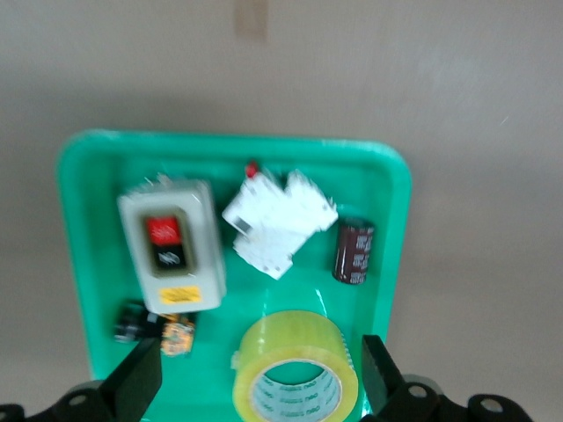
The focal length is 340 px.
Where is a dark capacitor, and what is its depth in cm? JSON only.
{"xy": [354, 230], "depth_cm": 27.2}
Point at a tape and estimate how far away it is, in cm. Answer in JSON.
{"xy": [292, 338], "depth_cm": 29.1}
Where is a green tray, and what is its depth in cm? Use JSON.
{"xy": [366, 178], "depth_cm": 28.0}
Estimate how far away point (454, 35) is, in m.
0.251
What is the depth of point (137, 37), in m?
0.242
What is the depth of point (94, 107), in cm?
25.7
